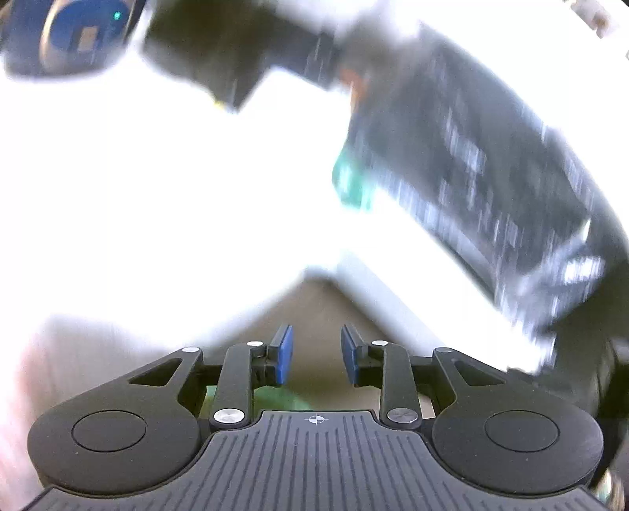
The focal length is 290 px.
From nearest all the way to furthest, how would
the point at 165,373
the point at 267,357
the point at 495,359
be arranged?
the point at 165,373, the point at 267,357, the point at 495,359

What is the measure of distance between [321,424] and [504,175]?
0.403 m

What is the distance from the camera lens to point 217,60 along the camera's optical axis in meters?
0.283

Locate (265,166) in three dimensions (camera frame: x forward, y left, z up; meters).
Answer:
(0.324, 0.057, 0.105)

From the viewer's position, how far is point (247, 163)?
309mm

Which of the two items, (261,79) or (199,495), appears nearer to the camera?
(199,495)

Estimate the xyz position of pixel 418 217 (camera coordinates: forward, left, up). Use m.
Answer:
(0.424, -0.156, 0.061)

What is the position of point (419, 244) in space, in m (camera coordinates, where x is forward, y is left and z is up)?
(0.429, -0.158, 0.021)

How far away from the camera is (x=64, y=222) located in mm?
141

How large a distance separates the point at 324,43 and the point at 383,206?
259mm

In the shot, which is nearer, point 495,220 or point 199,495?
point 199,495

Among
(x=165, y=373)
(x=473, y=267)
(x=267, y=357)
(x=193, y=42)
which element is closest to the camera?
(x=165, y=373)

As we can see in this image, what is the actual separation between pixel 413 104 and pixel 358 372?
39.0cm

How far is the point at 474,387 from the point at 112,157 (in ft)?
0.924

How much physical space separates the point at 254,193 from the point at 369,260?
14.0 cm

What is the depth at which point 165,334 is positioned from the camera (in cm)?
14.8

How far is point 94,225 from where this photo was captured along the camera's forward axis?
0.156 metres

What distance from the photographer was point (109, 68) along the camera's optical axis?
277 mm

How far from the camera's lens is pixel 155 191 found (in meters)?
0.207

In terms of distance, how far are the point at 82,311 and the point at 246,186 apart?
0.197m

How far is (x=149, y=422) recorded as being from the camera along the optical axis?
52 mm

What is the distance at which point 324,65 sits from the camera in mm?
351

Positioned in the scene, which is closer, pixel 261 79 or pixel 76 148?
pixel 76 148
